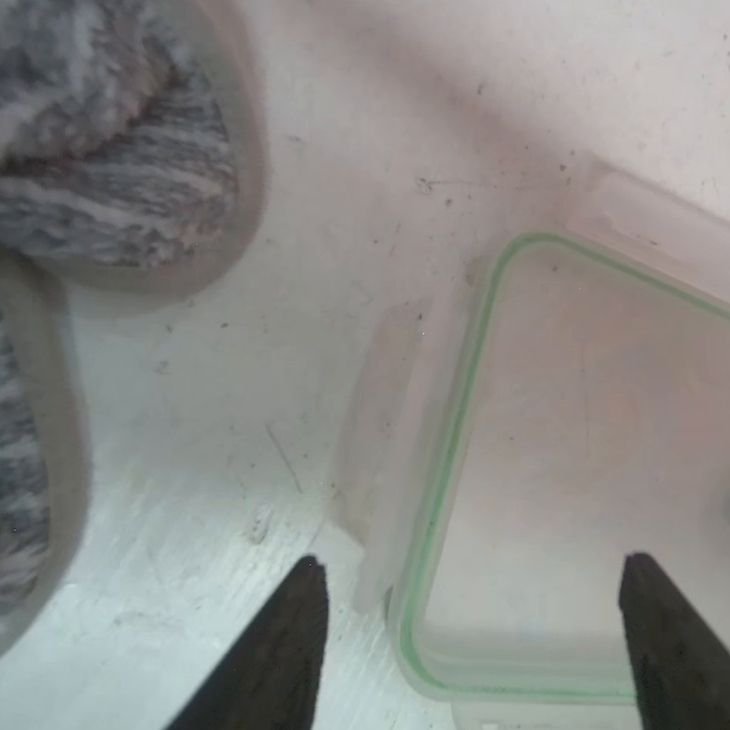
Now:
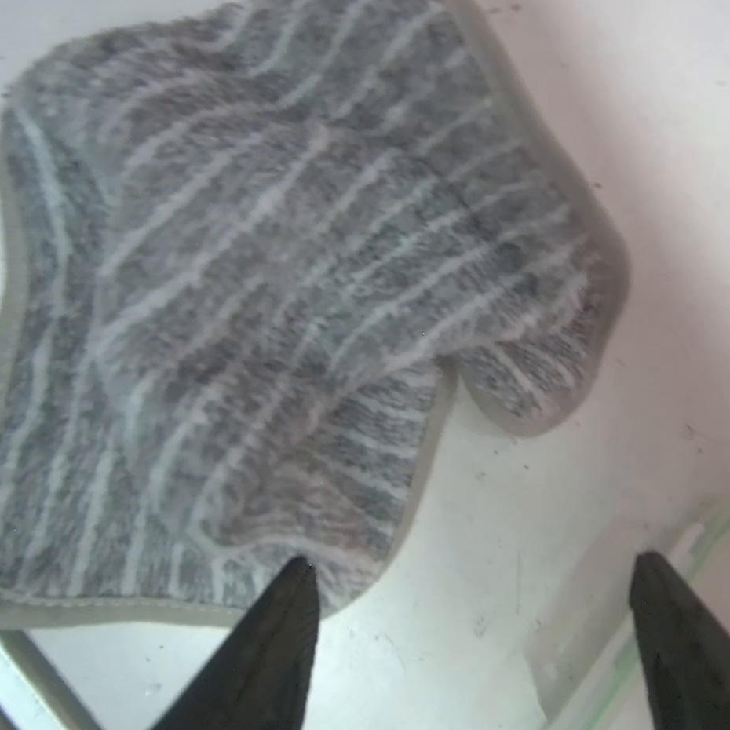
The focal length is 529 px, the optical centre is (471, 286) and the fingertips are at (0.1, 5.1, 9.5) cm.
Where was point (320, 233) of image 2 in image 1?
out of view
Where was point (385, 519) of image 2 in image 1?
[12, 491]
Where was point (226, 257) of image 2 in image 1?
out of view
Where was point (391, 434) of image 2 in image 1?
out of view
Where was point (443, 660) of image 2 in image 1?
[227, 592]
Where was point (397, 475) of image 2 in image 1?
out of view
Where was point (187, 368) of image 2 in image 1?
out of view
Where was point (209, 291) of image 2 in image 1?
out of view
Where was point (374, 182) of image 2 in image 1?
out of view
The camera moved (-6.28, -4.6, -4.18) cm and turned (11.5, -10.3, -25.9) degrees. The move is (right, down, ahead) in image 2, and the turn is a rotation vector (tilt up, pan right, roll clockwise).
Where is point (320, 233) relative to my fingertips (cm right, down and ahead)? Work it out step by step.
Match in image 1: out of view, so can't triangulate
Estimated depth ≈ 13.1 cm
Right of the camera = (x - centre x) * depth / focal length = (320 - 471) * 13.1 / 529 = -3.7 cm
Down from the camera = (y - centre y) * depth / focal length = (233 - 286) * 13.1 / 529 = -1.3 cm
From the fingertips = (right, down, depth) - fingertips = (-3.7, -1.3, 13.1) - (0.1, 5.1, 9.5) = (-3.8, -6.4, 3.6) cm
Between the fingers? no
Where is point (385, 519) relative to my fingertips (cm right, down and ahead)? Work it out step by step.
Match in image 1: (12, 491)
Lens distortion: small
Without the rotation = (12, 491) rotated by (-11.5, 10.3, 25.9) degrees = (77, 389)
Shift in x = 77 - 385 = -308 px
Pixels from centre = 77 - 471 = -394 px
Depth = (focal length * move right - pixels from centre * move ahead) / shift = (529 * (-6.28) - (-394) * (-4.18)) / (-308) = (-3322.12 - 1646.92) / (-308) = -4969.04 / (-308) = 16.1 cm
Right of the camera ≈ -2.6 cm
Down from the camera ≈ 6.6 cm
From the fingertips = (right, down, depth) - fingertips = (-2.6, 6.6, 16.1) - (0.1, 5.1, 9.5) = (-2.7, 1.5, 6.6) cm
Between the fingers? no
